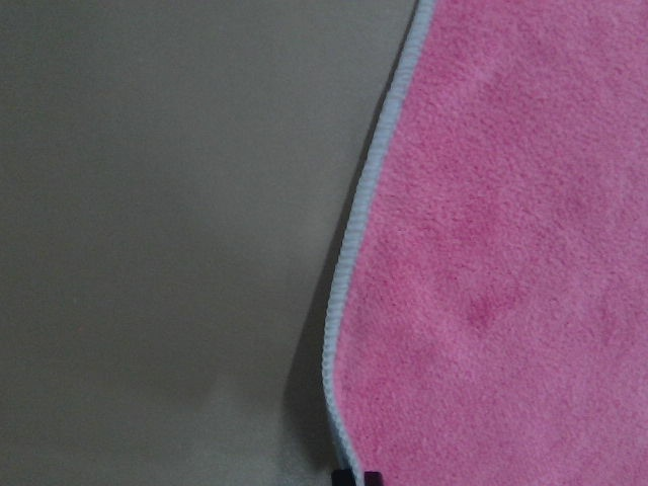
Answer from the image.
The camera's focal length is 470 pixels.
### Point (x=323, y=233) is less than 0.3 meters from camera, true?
yes

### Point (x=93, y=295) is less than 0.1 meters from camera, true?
no

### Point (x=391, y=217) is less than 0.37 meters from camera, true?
yes

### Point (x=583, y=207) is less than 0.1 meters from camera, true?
no

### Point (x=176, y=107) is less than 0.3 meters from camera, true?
yes

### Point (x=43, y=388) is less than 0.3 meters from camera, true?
yes

